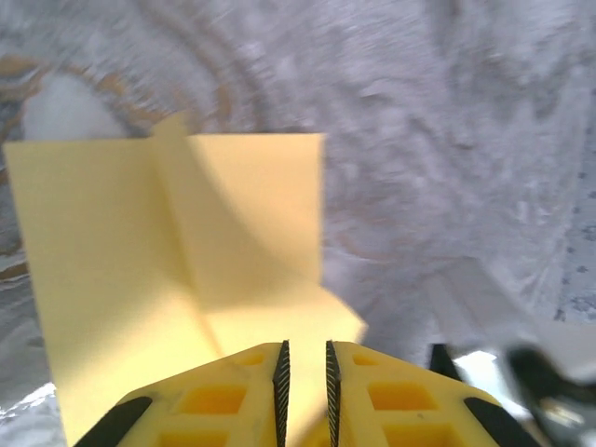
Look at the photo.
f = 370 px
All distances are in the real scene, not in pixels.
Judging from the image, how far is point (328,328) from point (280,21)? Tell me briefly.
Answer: Best guess: 12.4 centimetres.
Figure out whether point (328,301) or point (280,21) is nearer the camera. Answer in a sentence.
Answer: That would be point (280,21).
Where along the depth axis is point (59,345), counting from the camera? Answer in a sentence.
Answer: That's 9.0 centimetres.
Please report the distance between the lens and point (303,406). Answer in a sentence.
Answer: It's about 16.2 centimetres away.
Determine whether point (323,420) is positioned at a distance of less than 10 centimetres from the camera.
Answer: no
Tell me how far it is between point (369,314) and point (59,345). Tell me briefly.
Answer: Roughly 13.6 centimetres.
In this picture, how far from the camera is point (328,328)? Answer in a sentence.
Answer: It's 16.5 centimetres away.
